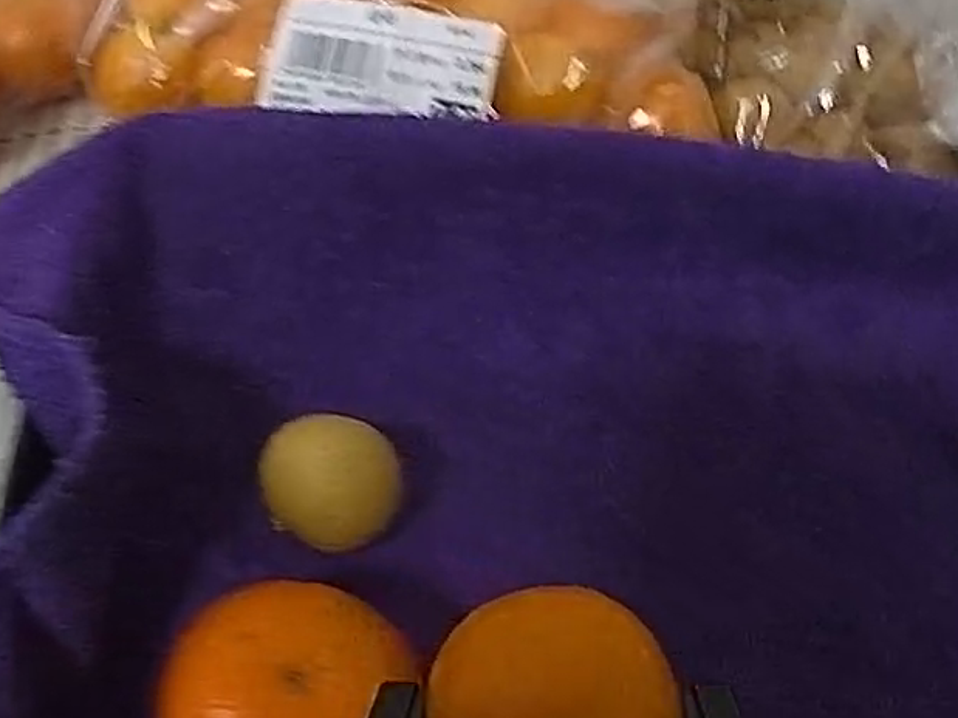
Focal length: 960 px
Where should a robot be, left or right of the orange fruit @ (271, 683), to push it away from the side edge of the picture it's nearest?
left
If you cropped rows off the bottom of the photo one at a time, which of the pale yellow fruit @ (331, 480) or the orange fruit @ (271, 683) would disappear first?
the orange fruit
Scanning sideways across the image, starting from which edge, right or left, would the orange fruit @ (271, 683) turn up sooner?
left
